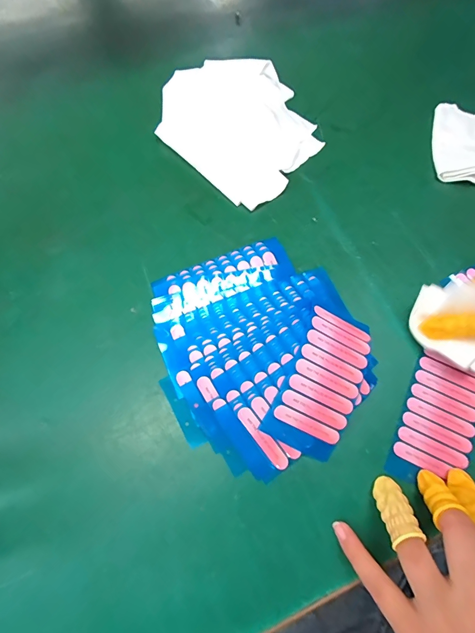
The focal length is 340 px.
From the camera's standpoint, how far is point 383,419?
259 mm

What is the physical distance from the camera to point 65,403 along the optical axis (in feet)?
0.857

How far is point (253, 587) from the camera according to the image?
0.222 m

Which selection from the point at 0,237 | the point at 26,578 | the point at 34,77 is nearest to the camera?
the point at 26,578

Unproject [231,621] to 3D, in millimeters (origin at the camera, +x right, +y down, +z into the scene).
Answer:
(-4, 191, 215)

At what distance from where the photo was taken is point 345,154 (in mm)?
349

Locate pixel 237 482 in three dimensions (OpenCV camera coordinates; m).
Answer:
(0.000, 0.117, 0.244)

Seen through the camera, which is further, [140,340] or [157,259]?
[157,259]

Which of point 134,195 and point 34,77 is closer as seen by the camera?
point 134,195

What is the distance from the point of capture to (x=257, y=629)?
21.4 cm

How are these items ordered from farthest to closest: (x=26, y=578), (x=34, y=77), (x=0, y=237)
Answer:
1. (x=34, y=77)
2. (x=0, y=237)
3. (x=26, y=578)

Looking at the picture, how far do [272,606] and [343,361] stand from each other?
165 millimetres

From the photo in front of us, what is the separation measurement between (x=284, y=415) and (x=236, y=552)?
9.5cm

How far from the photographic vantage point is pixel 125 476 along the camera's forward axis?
0.807 feet

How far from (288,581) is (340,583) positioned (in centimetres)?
3.4

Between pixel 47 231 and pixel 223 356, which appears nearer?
pixel 223 356

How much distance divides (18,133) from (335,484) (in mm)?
427

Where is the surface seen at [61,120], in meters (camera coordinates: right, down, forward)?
(-0.178, -0.198, 0.347)

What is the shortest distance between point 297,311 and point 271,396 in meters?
0.069

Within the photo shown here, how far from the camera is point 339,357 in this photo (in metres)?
0.254

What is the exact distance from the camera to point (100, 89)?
0.362 m

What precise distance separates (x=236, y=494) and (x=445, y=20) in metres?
0.622

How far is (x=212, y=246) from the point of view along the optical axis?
309mm
